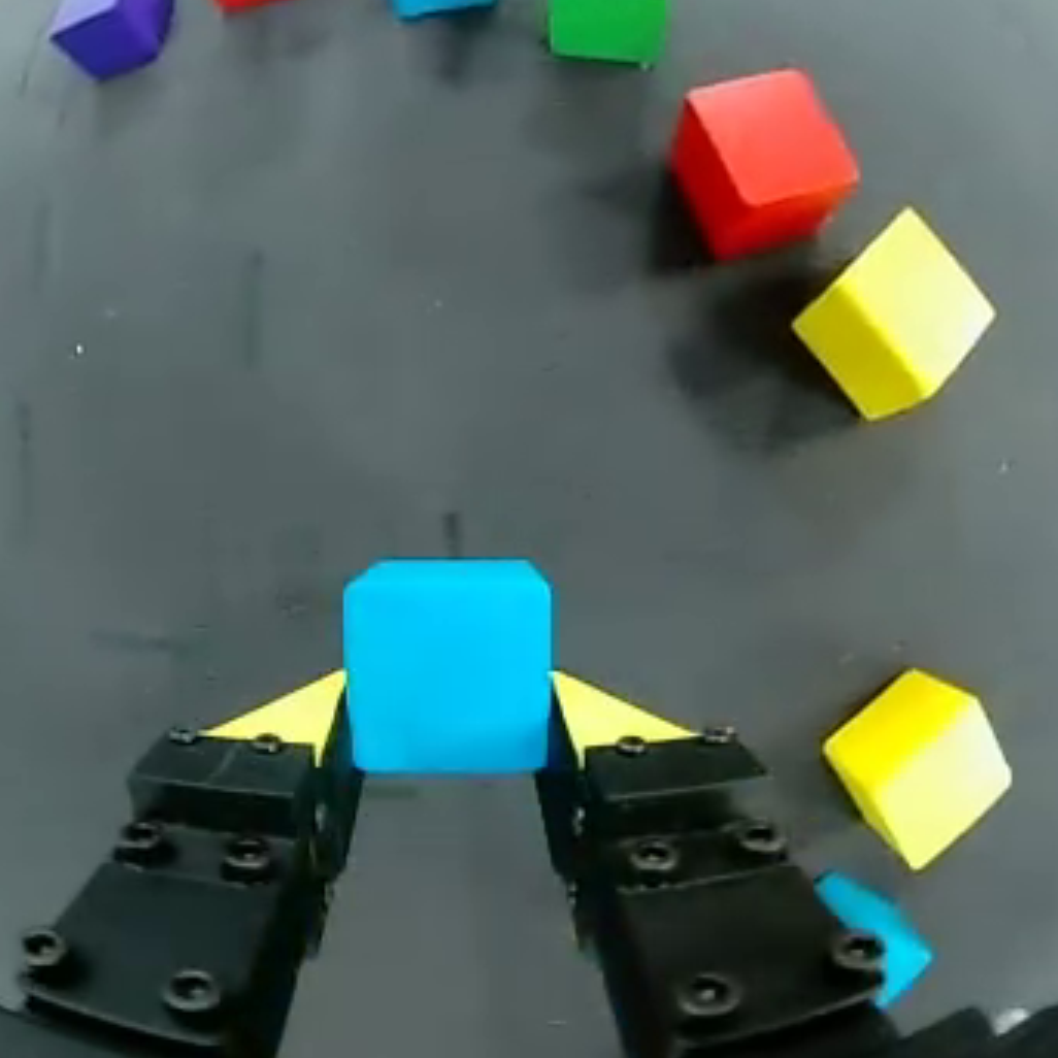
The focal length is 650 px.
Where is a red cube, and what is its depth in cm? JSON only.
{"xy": [765, 165], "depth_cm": 11.4}
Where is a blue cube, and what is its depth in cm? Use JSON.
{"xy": [450, 638], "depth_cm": 9.3}
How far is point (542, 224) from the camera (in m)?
0.15
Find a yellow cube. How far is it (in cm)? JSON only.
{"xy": [895, 326], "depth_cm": 10.5}
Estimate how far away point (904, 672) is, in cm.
12.3
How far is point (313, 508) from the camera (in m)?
0.15
